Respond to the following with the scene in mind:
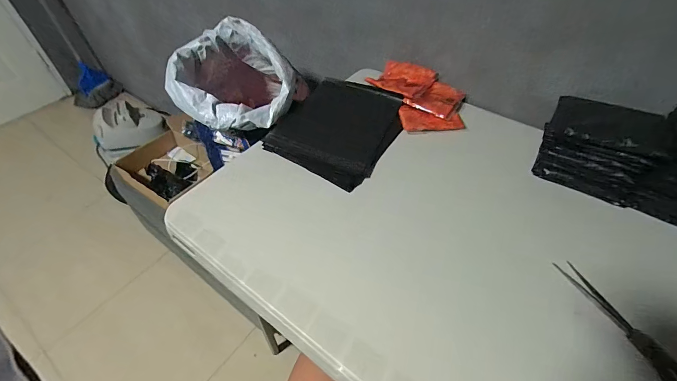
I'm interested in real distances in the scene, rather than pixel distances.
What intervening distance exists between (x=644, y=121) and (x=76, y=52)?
2724 mm

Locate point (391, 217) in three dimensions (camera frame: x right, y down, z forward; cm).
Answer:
(9.2, 4.6, 55.7)

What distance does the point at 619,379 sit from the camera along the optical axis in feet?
1.189

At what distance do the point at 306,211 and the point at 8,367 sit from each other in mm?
1184

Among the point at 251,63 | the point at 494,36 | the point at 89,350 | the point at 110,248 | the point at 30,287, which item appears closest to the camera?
the point at 494,36

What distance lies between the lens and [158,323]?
115.7 centimetres

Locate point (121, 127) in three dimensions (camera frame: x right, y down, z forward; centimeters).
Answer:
(-90.3, -26.2, 135.2)

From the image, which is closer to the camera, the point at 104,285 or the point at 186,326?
the point at 186,326

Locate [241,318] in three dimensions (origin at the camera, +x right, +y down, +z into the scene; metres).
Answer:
(-0.337, 0.444, 1.130)

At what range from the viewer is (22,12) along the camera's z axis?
5.949ft

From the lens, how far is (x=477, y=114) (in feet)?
2.173

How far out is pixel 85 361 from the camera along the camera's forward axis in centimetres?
106.1

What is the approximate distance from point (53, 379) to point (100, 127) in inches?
35.67

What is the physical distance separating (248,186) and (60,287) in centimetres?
135.8

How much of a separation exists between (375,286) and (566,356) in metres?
0.255

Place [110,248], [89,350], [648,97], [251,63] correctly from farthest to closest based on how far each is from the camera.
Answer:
[110,248] → [89,350] → [251,63] → [648,97]

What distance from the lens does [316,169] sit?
58.0 centimetres

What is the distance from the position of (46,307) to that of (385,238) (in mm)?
1455

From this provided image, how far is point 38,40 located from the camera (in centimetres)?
192.6

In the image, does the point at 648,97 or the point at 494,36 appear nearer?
the point at 648,97

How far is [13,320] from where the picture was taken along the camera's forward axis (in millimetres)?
1169

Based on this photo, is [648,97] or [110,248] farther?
[110,248]

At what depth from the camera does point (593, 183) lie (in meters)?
0.538
